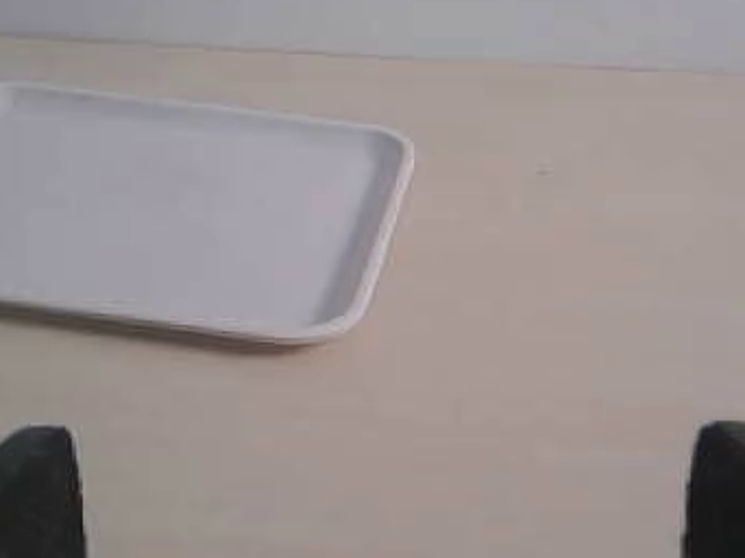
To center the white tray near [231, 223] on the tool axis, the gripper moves 6.7cm left and 11.4cm down.
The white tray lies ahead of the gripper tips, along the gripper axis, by 38.1cm.
